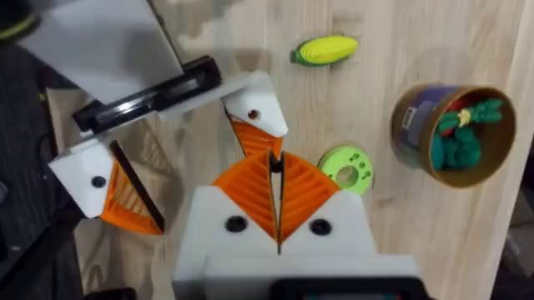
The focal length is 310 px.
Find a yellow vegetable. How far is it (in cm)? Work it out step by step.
Pixel: (325, 50)
Edges: (322, 37), (326, 65)
Apparent span = √((326 − 322)² + (65 − 37)²) = 28 px
Real span ≈ 3.6 cm
Distance from the camera = focal length × real span / apparent span = 310 × 3.6 / 28 = 39.9 cm
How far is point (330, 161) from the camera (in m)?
0.453
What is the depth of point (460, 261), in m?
0.602
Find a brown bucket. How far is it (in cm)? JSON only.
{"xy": [417, 112], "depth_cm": 42.1}
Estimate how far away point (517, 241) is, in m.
1.675
